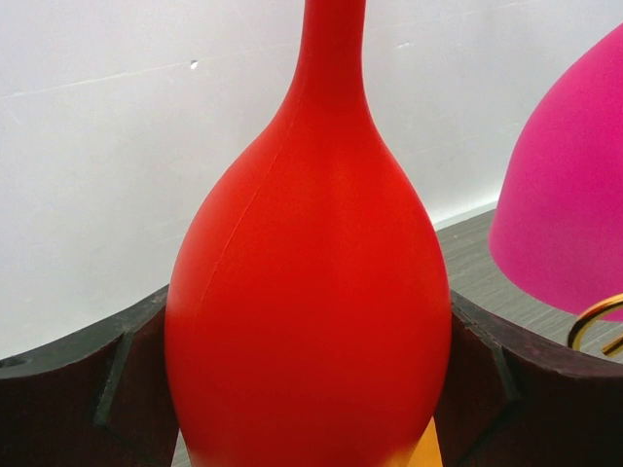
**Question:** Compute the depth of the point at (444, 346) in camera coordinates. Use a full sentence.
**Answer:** Measured from the camera, the point at (444, 346) is 9.8 centimetres away.

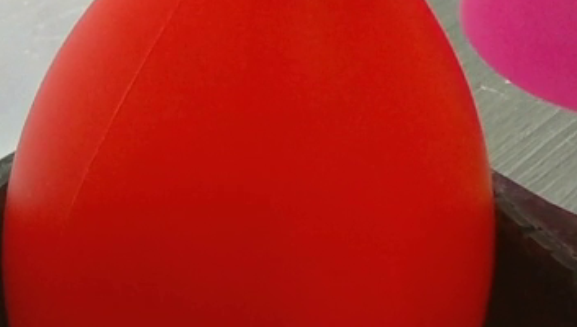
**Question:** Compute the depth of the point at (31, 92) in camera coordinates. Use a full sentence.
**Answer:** Measured from the camera, the point at (31, 92) is 39.7 centimetres away.

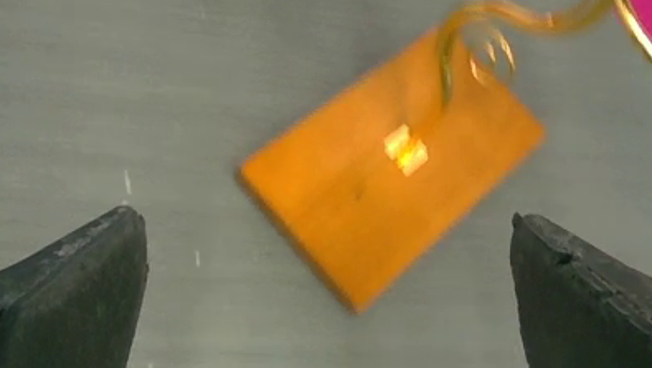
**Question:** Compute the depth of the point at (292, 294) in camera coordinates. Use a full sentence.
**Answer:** Measured from the camera, the point at (292, 294) is 46.1 centimetres away.

